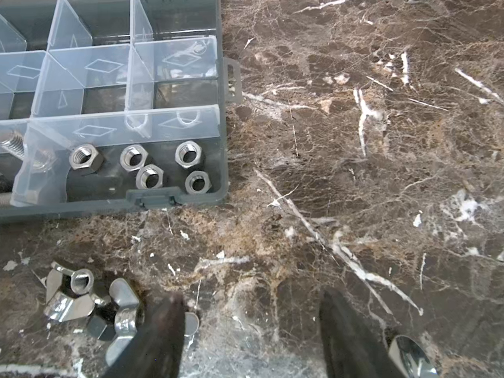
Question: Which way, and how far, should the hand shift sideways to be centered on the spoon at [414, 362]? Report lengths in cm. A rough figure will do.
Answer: 11 cm to the right, approximately.

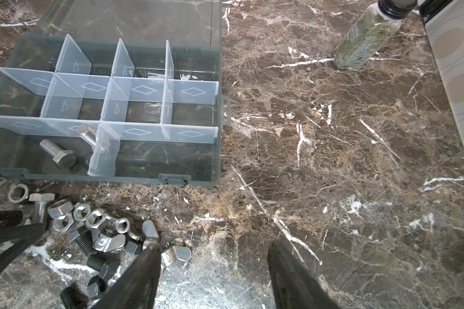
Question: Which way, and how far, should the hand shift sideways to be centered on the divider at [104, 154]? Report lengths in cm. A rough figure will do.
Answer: 14 cm to the left, approximately.

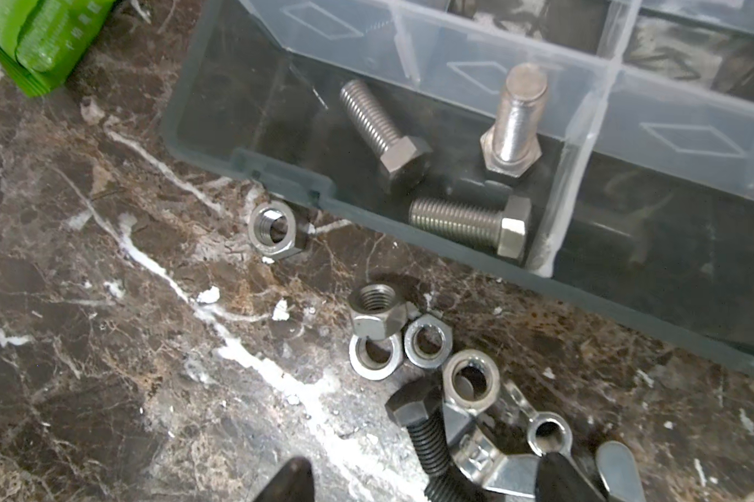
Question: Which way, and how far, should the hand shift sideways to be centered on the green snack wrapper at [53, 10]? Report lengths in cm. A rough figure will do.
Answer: 19 cm to the left, approximately.

